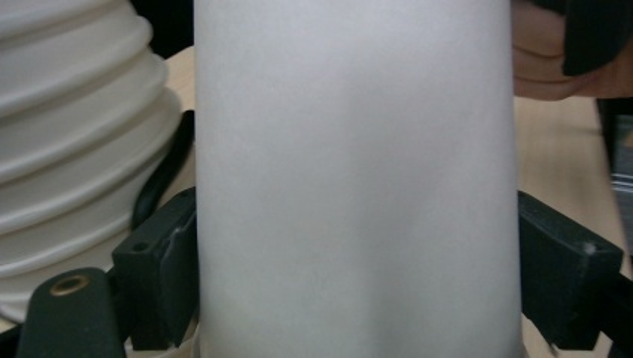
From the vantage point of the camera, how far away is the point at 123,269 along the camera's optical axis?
0.206 feet

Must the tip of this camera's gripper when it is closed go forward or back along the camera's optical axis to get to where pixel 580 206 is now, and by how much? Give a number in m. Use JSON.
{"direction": "forward", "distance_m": 0.124}

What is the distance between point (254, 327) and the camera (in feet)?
0.203

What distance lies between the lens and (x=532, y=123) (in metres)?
0.324

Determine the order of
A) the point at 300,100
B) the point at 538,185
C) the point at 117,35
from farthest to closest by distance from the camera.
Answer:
the point at 538,185, the point at 117,35, the point at 300,100

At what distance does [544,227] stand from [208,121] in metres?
0.071

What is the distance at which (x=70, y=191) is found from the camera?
0.084m

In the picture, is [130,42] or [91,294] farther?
[130,42]

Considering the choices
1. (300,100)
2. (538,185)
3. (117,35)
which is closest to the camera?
(300,100)

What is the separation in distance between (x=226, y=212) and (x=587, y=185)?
0.301 m

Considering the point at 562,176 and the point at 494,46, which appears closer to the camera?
the point at 494,46

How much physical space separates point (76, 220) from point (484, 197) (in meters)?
0.102

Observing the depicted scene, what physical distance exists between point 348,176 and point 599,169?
31.5 cm

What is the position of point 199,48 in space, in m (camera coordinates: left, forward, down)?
(0.025, 0.068, -0.027)

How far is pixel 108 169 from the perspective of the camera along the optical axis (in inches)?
3.52

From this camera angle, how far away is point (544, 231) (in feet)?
0.209

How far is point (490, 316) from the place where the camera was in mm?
63

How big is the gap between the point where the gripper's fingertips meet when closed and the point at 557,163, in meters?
0.257

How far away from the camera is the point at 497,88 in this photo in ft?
0.205

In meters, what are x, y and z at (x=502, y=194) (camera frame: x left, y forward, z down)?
(-0.037, 0.064, 0.003)

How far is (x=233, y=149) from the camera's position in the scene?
0.202ft

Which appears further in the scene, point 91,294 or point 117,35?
point 117,35

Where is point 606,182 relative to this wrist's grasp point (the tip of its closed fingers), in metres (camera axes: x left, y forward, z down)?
(-0.224, 0.145, -0.005)

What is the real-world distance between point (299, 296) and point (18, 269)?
8.2 cm

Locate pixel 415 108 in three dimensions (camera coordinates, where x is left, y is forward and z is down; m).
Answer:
(-0.017, 0.056, -0.012)

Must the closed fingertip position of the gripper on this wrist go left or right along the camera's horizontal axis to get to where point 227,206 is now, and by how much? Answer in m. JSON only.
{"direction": "left", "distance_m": 0.027}

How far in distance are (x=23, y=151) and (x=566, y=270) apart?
0.119 m
